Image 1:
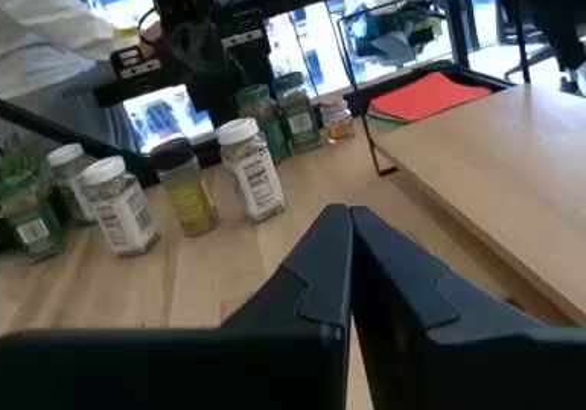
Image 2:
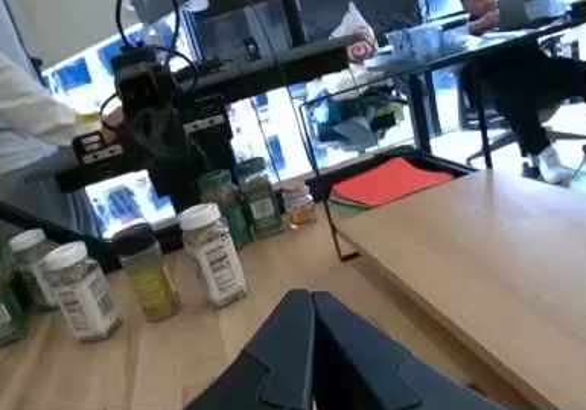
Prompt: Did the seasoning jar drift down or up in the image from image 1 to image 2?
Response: down

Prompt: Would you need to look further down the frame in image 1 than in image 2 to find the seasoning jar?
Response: no

